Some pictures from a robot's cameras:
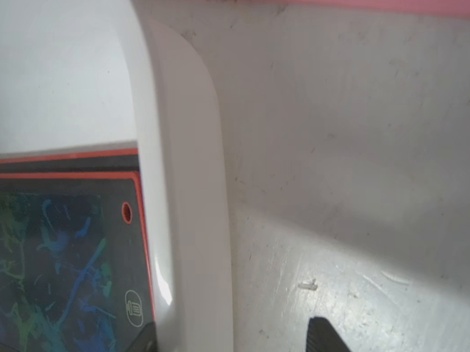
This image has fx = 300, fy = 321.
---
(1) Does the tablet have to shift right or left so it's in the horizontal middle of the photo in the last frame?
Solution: Right
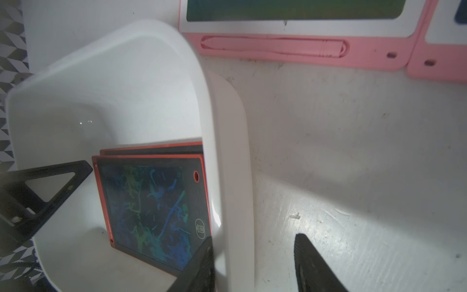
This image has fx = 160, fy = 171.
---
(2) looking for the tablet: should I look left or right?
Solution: Left
